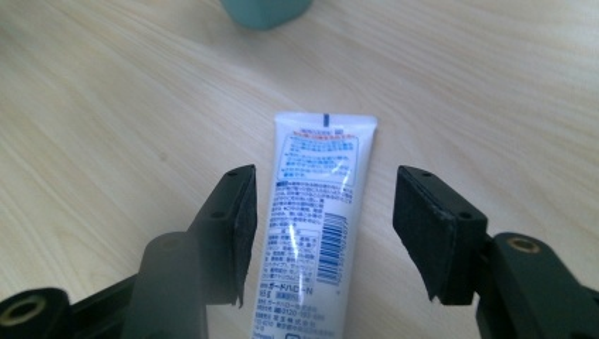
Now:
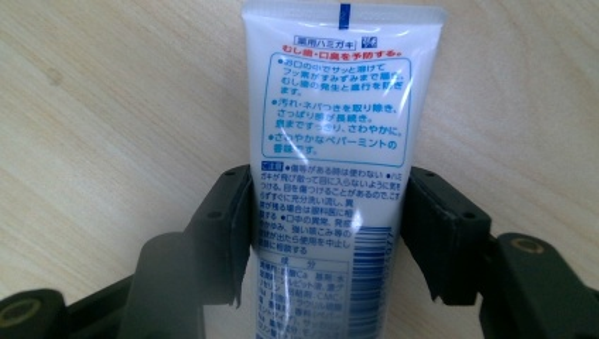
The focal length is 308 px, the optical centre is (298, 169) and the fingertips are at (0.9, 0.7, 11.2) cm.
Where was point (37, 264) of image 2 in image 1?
[119, 272]
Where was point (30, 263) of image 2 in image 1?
[115, 271]
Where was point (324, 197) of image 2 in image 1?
[308, 197]
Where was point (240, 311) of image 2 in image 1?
[243, 310]
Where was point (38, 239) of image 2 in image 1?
[126, 254]
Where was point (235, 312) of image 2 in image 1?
[238, 313]
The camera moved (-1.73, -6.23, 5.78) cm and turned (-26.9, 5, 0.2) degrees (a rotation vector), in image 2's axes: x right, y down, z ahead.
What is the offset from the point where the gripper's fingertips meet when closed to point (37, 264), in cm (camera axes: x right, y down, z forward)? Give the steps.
Match in image 1: (119, 272)
Lens distortion: small
Without the rotation = (119, 272) rotated by (26.9, -5, -0.2) degrees = (90, 126)
Disparity in y = 126 − 264 = -138 px
Pixels from centre = 126 − 169 = -43 px
Depth = (focal length × move down − pixels from centre × move ahead) / disparity = (308 × (-6.23) − (-43) × 5.78) / (-138) = (-1918.84 − (-248.54)) / (-138) = -1670.3 / (-138) = 12.1 cm
Right of the camera ≈ -10.4 cm
Down from the camera ≈ 3.8 cm
From the fingertips = (right, down, depth) − fingertips = (-10.4, 3.8, 12.1) − (0.9, 0.7, 11.2) = (-11.3, 3.1, 0.9) cm
Is that point where the fingertips would close? no
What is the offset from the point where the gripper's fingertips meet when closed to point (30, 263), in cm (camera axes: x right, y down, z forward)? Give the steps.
Match in image 1: (115, 271)
Lens distortion: small
Without the rotation = (115, 271) rotated by (26.9, -5, -0.2) degrees = (85, 125)
Disparity in y = 125 − 263 = -138 px
Pixels from centre = 125 − 169 = -44 px
Depth = (focal length × move down − pixels from centre × move ahead) / disparity = (308 × (-6.23) − (-44) × 5.78) / (-138) = (-1918.84 − (-254.32)) / (-138) = -1664.52 / (-138) = 12.1 cm
Right of the camera ≈ -10.7 cm
Down from the camera ≈ 3.7 cm
From the fingertips = (right, down, depth) − fingertips = (-10.7, 3.7, 12.1) − (0.9, 0.7, 11.2) = (-11.6, 3.0, 0.9) cm
Is that point where the fingertips would close? no
